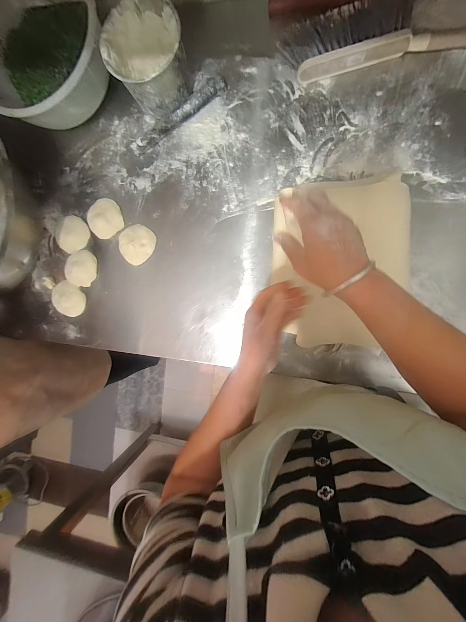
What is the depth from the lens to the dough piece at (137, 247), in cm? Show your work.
Opposite edges: (137, 224), (137, 266)
True size across the line of sight: about 9.8 cm
Size in pixels = 266 - 224 = 42 px
Focal length: about 240 px
Distance = focal length * true size / size in pixels = 240 * 9.8 / 42 = 56.0 cm
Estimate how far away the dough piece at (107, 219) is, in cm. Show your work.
Opposite edges: (105, 198), (105, 240)
True size across the line of sight: about 10.0 cm
Size in pixels = 240 - 198 = 42 px
Distance = focal length * true size / size in pixels = 240 * 10.0 / 42 = 57.1 cm
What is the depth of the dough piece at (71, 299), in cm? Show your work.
Opposite edges: (66, 280), (66, 316)
True size across the line of sight: about 8.9 cm
Size in pixels = 316 - 280 = 36 px
Distance = focal length * true size / size in pixels = 240 * 8.9 / 36 = 59.3 cm
